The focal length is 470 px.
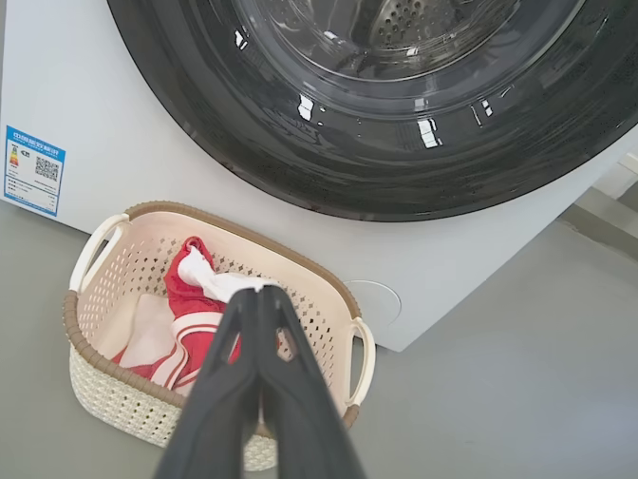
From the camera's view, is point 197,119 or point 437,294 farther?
point 437,294

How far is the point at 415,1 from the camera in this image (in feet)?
1.289

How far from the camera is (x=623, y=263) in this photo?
4.611 ft

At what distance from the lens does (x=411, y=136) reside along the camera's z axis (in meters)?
0.431

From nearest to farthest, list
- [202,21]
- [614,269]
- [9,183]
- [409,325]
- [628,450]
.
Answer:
[202,21]
[9,183]
[409,325]
[628,450]
[614,269]

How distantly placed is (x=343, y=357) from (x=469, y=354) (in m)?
0.374

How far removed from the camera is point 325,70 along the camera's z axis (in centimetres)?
42.4

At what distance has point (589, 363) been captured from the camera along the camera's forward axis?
95.1 centimetres

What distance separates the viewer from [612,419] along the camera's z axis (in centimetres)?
86.4

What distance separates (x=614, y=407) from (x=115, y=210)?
0.924 m

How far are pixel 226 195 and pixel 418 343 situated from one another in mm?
409

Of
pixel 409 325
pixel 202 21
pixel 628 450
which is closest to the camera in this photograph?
pixel 202 21

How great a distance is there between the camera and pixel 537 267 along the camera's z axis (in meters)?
1.127

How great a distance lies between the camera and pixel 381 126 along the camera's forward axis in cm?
43.2

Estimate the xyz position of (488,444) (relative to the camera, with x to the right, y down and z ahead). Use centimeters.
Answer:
(23.3, 28.3, 67.6)

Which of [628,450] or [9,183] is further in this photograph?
[628,450]

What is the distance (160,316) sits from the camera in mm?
499

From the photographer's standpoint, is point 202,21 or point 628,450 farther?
point 628,450

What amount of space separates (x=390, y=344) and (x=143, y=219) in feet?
1.277

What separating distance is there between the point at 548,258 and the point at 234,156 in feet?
3.293

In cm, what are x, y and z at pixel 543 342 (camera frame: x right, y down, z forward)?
(42.0, 19.3, 92.0)

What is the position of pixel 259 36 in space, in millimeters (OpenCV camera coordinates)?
(-52, -180, 397)

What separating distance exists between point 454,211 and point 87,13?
0.381 metres
